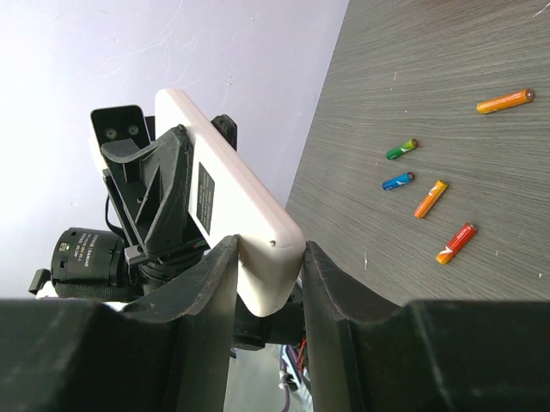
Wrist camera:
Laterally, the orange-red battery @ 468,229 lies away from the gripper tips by 162 millimetres to the right.
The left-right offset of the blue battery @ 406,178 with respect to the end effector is 141 millimetres to the right.
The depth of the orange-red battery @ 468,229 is 276 millimetres.
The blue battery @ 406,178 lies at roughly 360 millimetres from the camera.
